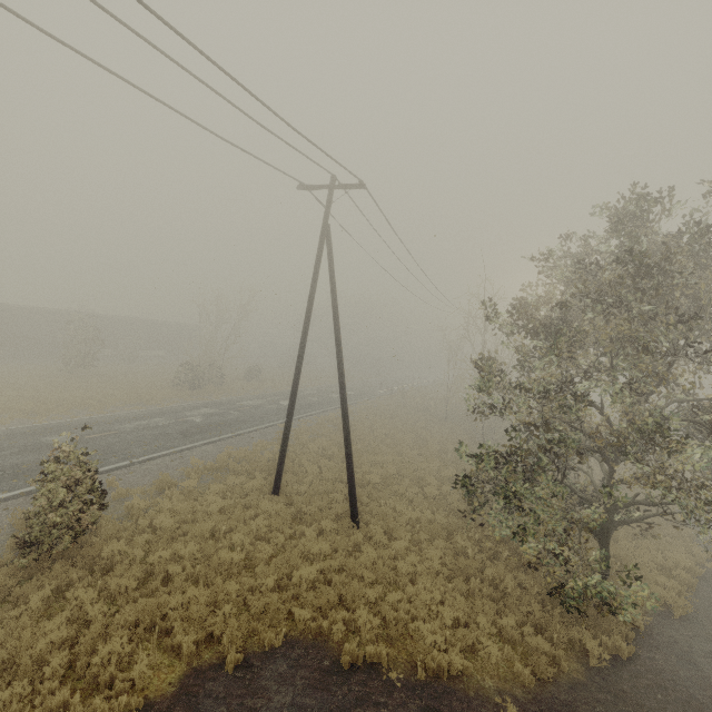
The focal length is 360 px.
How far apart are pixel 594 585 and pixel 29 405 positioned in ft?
87.8

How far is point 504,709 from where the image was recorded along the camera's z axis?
6957 millimetres

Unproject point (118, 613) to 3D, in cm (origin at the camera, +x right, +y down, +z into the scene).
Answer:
(-516, 559, 773)

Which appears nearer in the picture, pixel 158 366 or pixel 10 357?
pixel 10 357

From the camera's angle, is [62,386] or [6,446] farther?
[62,386]

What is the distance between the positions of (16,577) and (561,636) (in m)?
13.0

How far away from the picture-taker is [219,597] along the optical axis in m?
8.27

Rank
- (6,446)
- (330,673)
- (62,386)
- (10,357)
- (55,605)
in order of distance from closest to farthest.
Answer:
1. (330,673)
2. (55,605)
3. (6,446)
4. (62,386)
5. (10,357)

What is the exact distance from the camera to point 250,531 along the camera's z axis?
37.1 feet

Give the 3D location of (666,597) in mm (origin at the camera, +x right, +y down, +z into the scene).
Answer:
(9635, 7498, 11031)

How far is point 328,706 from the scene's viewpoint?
657 centimetres

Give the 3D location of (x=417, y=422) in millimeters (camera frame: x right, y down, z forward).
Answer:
(5339, 5723, 30781)

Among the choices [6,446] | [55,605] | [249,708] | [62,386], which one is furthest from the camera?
[62,386]

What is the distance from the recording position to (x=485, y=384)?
29.8 feet

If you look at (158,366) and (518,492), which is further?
(158,366)

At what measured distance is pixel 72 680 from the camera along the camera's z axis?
253 inches

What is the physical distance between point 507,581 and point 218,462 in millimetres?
11953

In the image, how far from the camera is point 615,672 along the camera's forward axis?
8.16m

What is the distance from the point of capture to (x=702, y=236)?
296 inches

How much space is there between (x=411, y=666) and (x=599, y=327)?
8.45 m

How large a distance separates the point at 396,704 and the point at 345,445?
667 cm

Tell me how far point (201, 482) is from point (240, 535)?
4684mm
